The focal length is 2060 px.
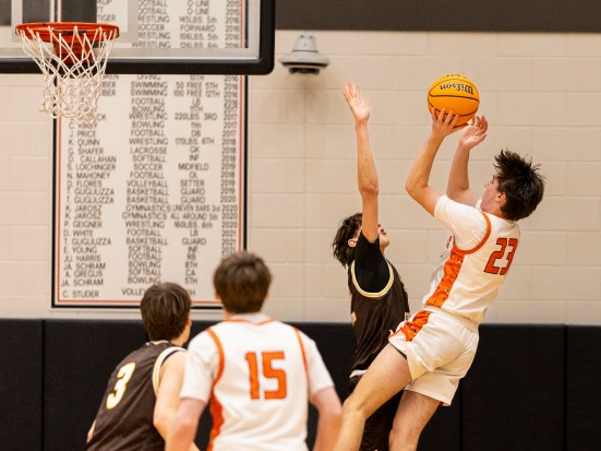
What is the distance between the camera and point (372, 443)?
1058 centimetres

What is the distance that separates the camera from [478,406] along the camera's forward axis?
13104mm

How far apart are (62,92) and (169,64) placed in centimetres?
131

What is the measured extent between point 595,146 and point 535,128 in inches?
16.1

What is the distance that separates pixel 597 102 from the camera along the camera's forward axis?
43.5ft

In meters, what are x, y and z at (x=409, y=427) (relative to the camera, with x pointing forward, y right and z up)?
(10.28, 0.54, -1.01)

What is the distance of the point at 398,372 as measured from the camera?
10063mm

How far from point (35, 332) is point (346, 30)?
2767 mm

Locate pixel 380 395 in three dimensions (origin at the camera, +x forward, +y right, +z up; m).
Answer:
(10.06, 0.39, -0.83)

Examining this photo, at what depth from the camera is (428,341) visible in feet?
33.2

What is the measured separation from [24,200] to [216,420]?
670 centimetres

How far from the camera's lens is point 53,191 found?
520 inches

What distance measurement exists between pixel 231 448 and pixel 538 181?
384 cm

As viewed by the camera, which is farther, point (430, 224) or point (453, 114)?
point (430, 224)

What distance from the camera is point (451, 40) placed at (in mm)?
13205

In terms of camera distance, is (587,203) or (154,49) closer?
(154,49)

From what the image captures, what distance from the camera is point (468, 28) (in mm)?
13190

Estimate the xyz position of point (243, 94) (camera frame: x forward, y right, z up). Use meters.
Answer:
(13.09, -0.36, 0.83)

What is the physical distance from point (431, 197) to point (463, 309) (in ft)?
1.92

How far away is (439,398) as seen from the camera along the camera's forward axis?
409 inches

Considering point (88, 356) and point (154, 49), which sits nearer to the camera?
point (154, 49)
